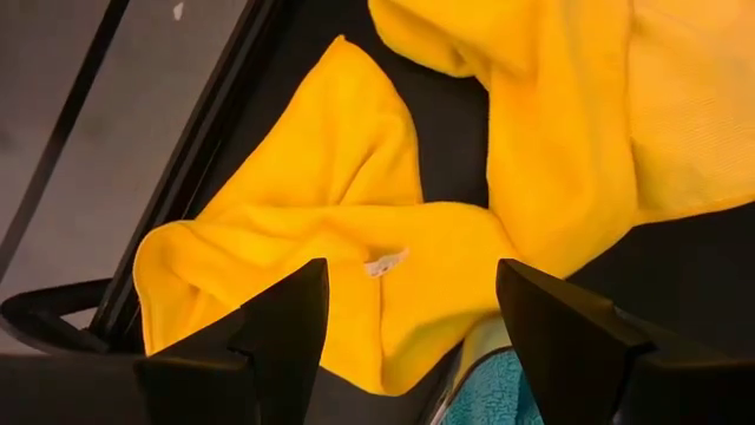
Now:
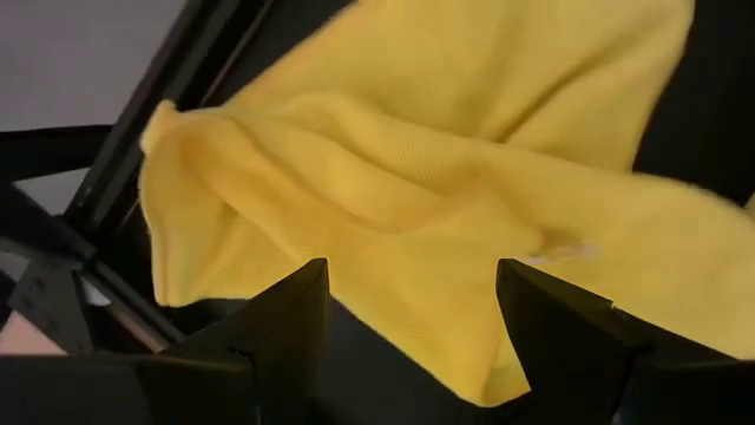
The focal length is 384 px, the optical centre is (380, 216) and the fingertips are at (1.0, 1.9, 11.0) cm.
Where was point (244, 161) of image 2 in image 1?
[195, 251]
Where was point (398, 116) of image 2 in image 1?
[280, 206]
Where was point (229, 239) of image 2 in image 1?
[194, 306]
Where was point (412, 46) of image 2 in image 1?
[284, 168]
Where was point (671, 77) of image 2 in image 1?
[418, 147]
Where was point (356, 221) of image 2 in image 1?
[261, 270]
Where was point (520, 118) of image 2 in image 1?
[345, 189]
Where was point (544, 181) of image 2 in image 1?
[362, 218]
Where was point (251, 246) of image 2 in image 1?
[209, 309]
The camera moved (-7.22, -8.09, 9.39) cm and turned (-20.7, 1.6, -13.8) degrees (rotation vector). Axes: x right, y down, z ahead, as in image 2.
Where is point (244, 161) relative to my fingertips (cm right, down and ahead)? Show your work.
In image 1: (195, 251)
Lens distortion: small
Corrected for the turn = (195, 251) rotated by (20.7, -1.6, 13.8) degrees = (185, 59)
Shift in y = 59 − 161 = -102 px
Pixels from centre = 59 − 216 = -157 px
Depth = (focal length × move down − pixels from centre × move ahead) ÷ shift = (384 × (-8.09) − (-157) × 9.39) ÷ (-102) = (-3106.56 − (-1474.23)) ÷ (-102) = -1632.33 ÷ (-102) = 16.0 cm
Right of the camera = (x − centre x) × depth ÷ focal length = (244 − 380) × 16.0 ÷ 384 = -5.7 cm
Down from the camera = (y − centre y) × depth ÷ focal length = (161 − 216) × 16.0 ÷ 384 = -2.3 cm
Offset = (right, down, depth) − fingertips = (-5.7, -2.3, 16.0) − (1.0, 1.9, 11.0) = (-6.7, -4.2, 5.0) cm
If I closed now, would that point be between the fingertips? no
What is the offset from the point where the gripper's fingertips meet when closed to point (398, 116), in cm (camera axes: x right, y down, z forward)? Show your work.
In image 1: (280, 206)
Lens distortion: small
Corrected for the turn = (280, 206) rotated by (20.7, -1.6, 13.8) degrees = (282, 31)
Shift in x = 282 − 398 = -116 px
Pixels from centre = 282 − 380 = -98 px
Depth = (focal length × move right − pixels from centre × move ahead) ÷ shift = (384 × (-7.22) − (-98) × 9.39) ÷ (-116) = (-2772.48 − (-920.22)) ÷ (-116) = -1852.26 ÷ (-116) = 16.0 cm
Right of the camera = (x − centre x) × depth ÷ focal length = (398 − 380) × 16.0 ÷ 384 = 0.8 cm
Down from the camera = (y − centre y) × depth ÷ focal length = (116 − 216) × 16.0 ÷ 384 = -4.2 cm
Offset = (right, down, depth) − fingertips = (0.8, -4.2, 16.0) − (1.0, 1.9, 11.0) = (-0.2, -6.1, 5.0) cm
If I closed now, would that point be between the fingertips? no
